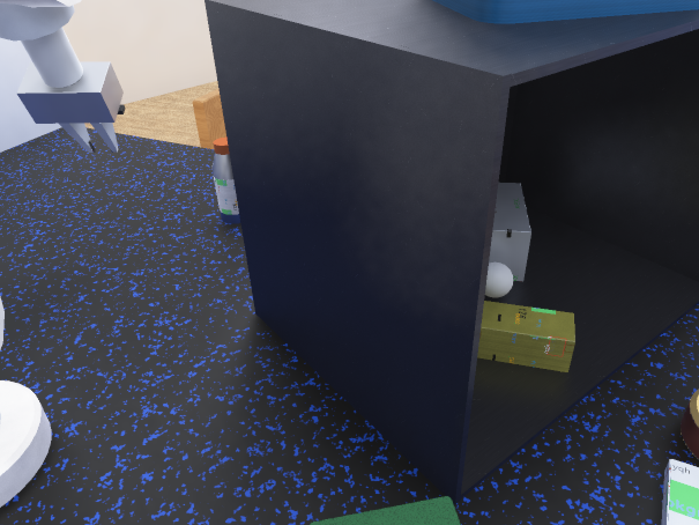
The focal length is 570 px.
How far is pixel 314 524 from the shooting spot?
0.394 metres

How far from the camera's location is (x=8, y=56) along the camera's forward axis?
105.0 centimetres

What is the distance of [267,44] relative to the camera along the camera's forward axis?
40.8 cm

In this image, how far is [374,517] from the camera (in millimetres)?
396

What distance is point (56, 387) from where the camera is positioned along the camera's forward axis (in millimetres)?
554

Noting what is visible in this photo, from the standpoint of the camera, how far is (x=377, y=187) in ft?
1.193

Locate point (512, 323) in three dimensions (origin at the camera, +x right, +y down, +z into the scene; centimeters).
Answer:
(15.6, 5.8, 53.9)

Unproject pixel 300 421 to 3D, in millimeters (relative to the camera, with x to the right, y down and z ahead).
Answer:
(-43, 142, 507)

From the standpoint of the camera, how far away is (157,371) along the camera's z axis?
1.862 ft

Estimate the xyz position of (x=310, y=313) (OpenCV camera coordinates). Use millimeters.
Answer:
(-36, 47, 519)

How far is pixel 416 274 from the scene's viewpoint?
363 millimetres

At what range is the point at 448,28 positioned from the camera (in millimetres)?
345
